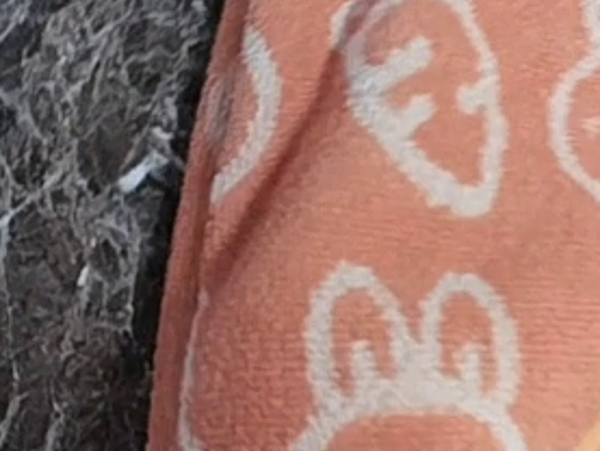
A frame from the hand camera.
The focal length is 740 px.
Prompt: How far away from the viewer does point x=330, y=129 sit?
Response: 14.1 cm

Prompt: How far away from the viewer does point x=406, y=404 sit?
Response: 12.8 cm

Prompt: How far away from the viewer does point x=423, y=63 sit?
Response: 14.5 cm

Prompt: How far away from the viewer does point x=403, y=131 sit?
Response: 14.1 cm

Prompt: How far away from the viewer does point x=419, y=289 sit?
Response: 13.4 cm

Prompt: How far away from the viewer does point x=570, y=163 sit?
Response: 14.8 cm

